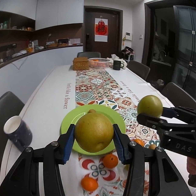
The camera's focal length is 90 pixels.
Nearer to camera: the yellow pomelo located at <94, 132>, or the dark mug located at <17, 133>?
Out of the yellow pomelo located at <94, 132> and the dark mug located at <17, 133>, closest to the camera is the yellow pomelo.
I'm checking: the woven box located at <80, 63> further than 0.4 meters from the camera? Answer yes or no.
Yes.
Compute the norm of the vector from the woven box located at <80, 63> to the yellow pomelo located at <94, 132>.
The yellow pomelo located at <94, 132> lies at a distance from the woven box located at <80, 63> of about 34.7 inches.
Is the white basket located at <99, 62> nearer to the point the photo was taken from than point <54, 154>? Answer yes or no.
No.
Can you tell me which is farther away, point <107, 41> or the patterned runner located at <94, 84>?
Between point <107, 41> and the patterned runner located at <94, 84>, the more distant from the lens is point <107, 41>.
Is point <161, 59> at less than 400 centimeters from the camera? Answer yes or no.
Yes.
